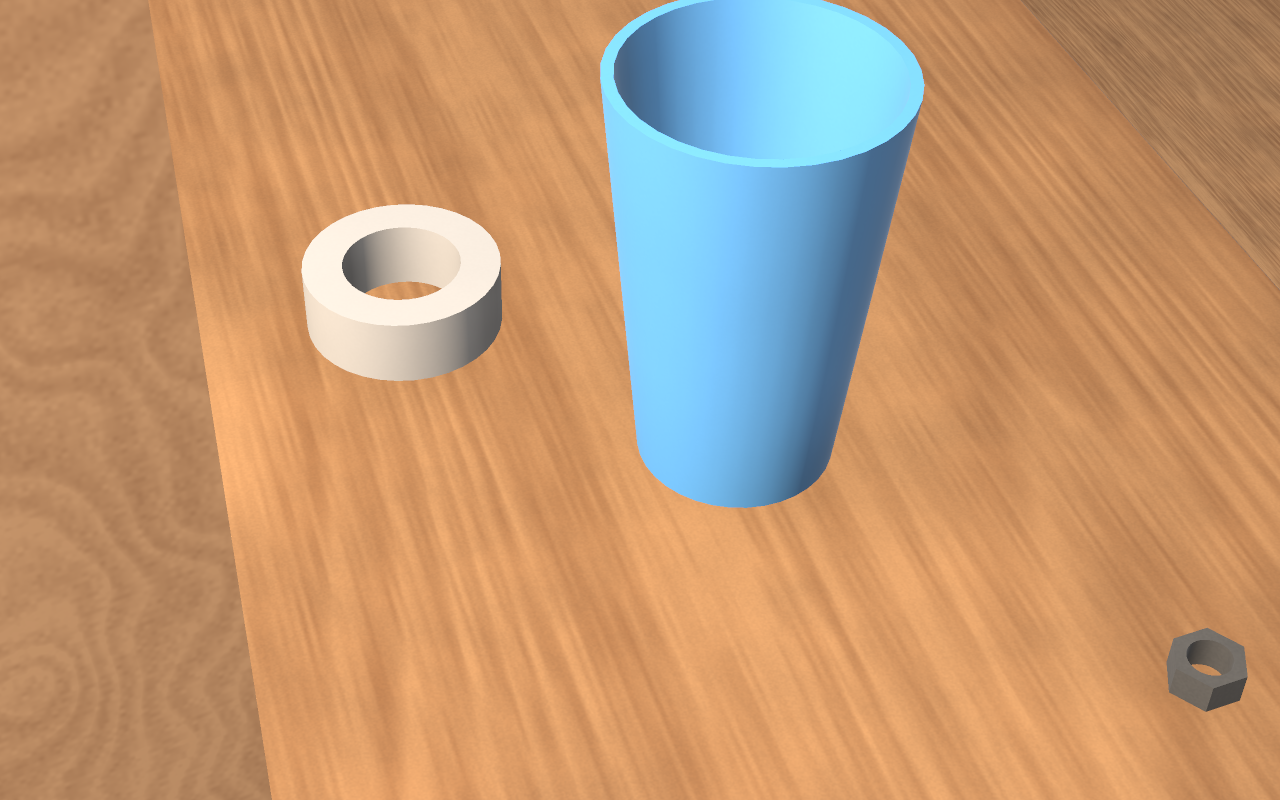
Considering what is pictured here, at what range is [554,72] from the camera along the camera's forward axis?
65.6 cm

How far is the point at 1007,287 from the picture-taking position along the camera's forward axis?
0.577 metres

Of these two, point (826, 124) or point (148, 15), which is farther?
point (826, 124)

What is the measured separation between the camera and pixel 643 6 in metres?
0.688

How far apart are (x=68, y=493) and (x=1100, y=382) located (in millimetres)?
309

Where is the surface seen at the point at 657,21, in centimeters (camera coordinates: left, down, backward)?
(-0.4, -8.8, -47.1)

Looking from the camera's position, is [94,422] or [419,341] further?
[419,341]

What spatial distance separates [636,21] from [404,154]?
167 mm

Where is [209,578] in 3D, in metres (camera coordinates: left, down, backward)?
(0.076, 0.031, -0.356)

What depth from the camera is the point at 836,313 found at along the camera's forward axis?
18.37 inches

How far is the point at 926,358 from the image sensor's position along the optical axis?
55.3cm

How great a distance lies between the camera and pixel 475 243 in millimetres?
555

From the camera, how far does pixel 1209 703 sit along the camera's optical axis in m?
0.459

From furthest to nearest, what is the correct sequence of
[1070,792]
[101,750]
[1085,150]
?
[1085,150] > [1070,792] > [101,750]

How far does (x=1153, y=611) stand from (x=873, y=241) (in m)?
0.114

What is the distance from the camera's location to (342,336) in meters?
0.535

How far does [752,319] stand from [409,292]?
0.468 ft

